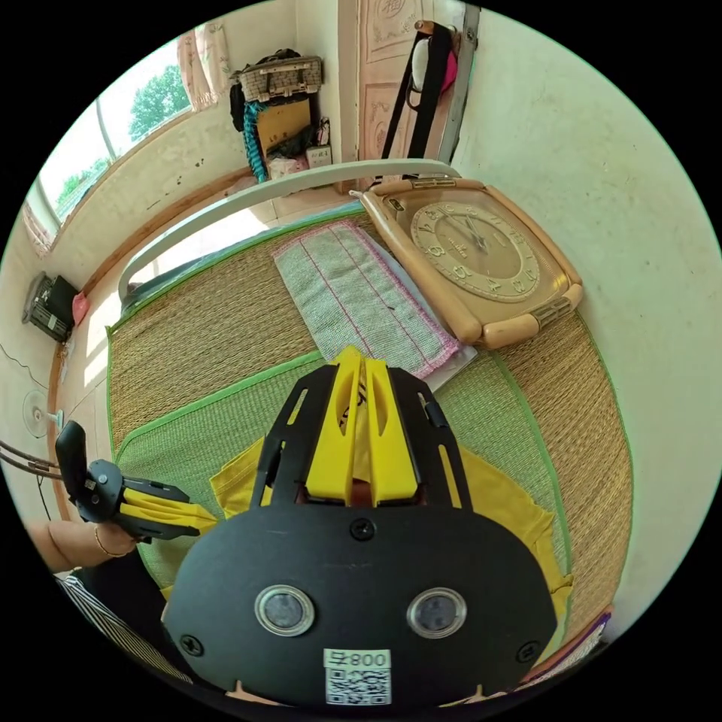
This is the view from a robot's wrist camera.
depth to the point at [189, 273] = 32.6 cm.
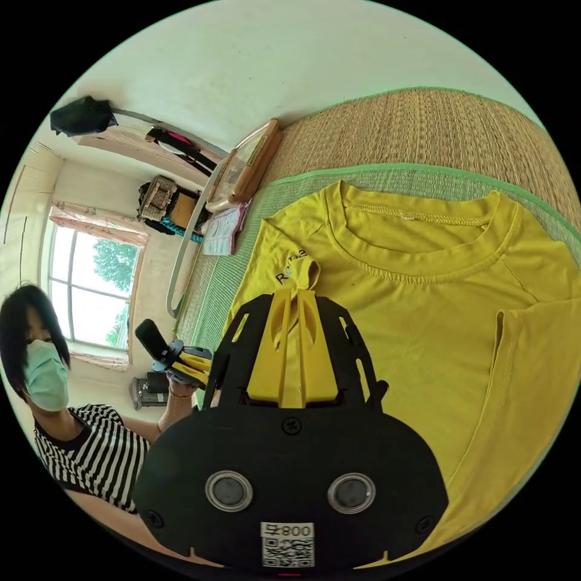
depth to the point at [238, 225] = 53.6 cm.
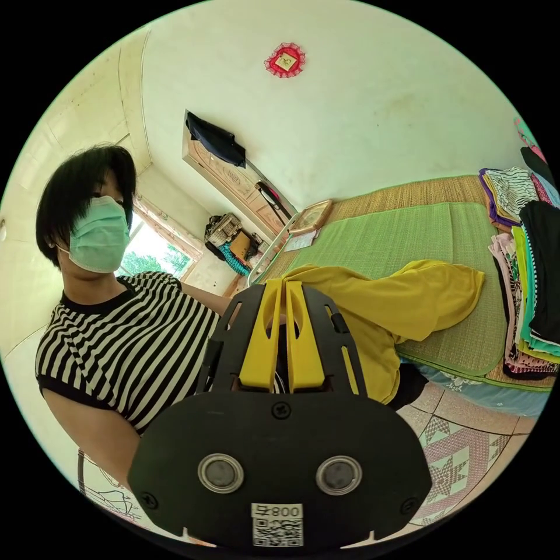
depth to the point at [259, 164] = 145.1 cm.
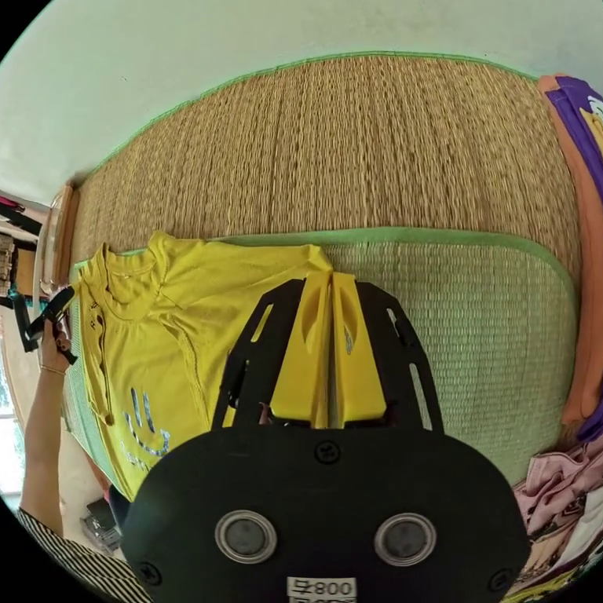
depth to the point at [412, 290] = 18.0 cm.
